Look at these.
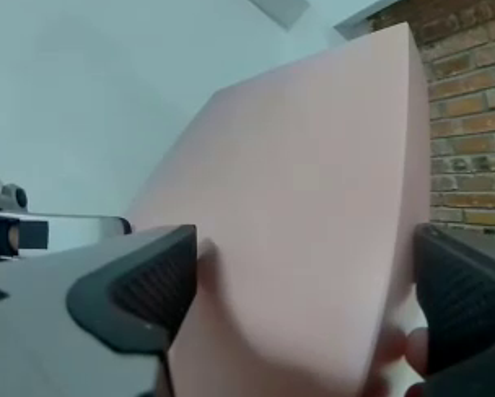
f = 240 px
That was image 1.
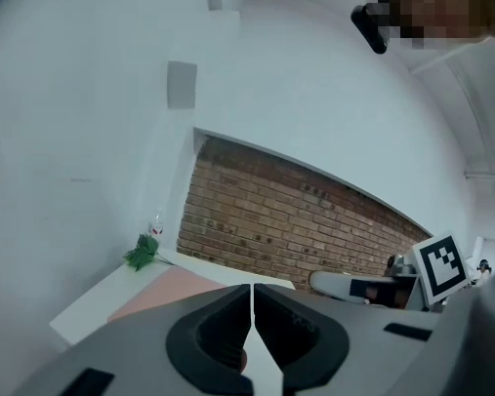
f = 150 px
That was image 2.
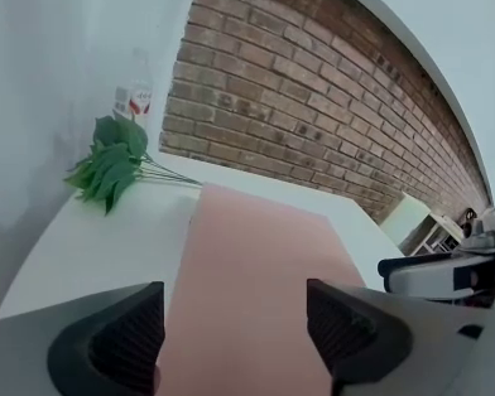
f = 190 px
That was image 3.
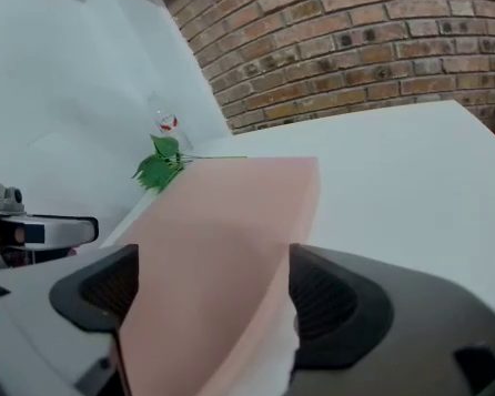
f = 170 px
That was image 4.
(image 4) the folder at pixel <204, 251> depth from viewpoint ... 5 inches
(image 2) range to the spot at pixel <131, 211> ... 24 inches
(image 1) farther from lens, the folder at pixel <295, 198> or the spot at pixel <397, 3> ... the spot at pixel <397, 3>
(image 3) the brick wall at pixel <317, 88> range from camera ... 25 inches
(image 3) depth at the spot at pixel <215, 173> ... 18 inches
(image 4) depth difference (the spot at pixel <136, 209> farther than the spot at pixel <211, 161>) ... 4 inches
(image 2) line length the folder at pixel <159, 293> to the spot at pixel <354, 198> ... 51 inches
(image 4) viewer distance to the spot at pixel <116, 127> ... 16 inches
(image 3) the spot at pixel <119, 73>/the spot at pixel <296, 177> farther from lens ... the spot at pixel <296, 177>
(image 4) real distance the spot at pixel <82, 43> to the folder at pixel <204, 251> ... 28 inches
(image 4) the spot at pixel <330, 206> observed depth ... 9 inches
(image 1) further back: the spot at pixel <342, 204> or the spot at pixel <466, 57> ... the spot at pixel <466, 57>
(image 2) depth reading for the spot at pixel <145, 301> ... 11 inches
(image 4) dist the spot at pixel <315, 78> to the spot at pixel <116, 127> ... 27 inches
